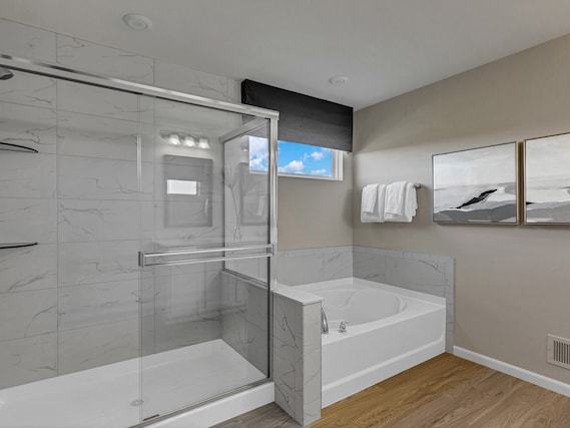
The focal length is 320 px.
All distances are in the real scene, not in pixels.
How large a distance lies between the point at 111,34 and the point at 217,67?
0.77 m

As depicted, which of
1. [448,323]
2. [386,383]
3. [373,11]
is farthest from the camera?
[448,323]

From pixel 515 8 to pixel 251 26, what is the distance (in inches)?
59.4

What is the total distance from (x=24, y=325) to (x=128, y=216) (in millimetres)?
902

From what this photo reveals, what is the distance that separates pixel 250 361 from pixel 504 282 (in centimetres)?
192

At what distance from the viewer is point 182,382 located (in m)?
1.81

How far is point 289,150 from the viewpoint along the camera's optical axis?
3.27 meters

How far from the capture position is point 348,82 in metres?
2.86

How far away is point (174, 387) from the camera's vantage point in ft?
5.87

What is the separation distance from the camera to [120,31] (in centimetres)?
205

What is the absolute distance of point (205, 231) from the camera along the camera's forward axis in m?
1.90

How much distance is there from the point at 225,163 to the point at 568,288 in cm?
233

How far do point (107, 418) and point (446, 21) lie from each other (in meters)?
3.03

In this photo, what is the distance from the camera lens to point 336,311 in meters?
3.22

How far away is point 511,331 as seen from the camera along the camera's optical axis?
242 cm

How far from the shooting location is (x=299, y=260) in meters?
3.23

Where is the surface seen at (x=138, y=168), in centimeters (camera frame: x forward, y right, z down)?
(185, -85, -26)

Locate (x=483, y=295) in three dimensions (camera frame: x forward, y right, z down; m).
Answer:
(2.57, 1.53, 0.63)

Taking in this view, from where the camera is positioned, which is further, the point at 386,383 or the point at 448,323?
the point at 448,323

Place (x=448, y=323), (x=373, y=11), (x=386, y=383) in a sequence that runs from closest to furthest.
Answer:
(x=373, y=11) < (x=386, y=383) < (x=448, y=323)

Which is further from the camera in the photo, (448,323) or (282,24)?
(448,323)

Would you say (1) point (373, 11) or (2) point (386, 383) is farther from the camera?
(2) point (386, 383)

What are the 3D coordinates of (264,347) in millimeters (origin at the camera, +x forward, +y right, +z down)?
(2100, -133, 865)
